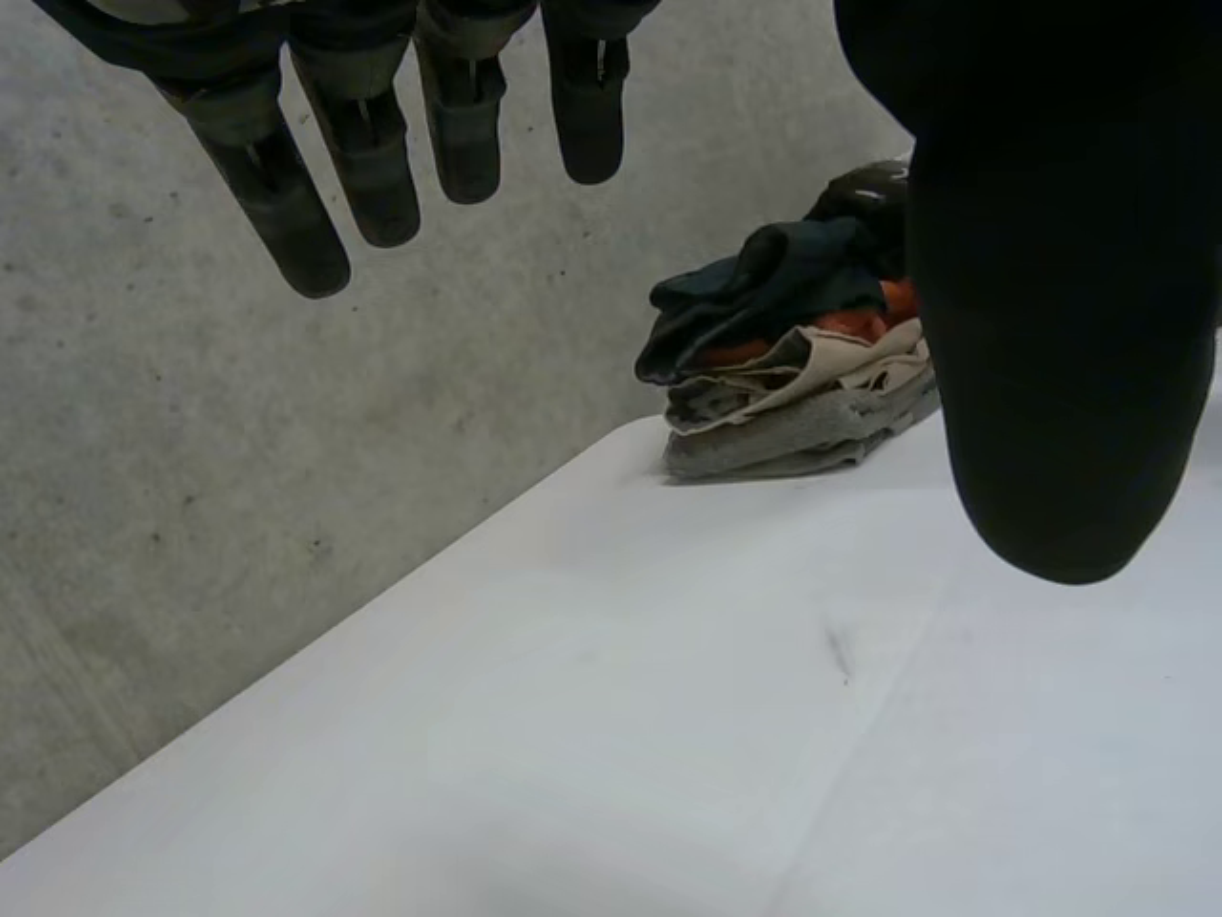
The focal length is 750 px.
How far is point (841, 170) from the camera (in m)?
1.469
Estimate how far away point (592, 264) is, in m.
0.981
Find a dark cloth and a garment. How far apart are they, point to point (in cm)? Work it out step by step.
Dark cloth: pixel (795, 272), depth ≈ 59.7 cm
Garment: pixel (825, 430), depth ≈ 55.2 cm
Difference in the image plane ≈ 12.9 cm
Depth difference = 59.7 − 55.2 = 4.5 cm
Distance = √(difference in the image plane² + depth difference²) = √(12.9² + 4.5²) = 13.7 cm
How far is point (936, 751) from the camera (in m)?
0.296
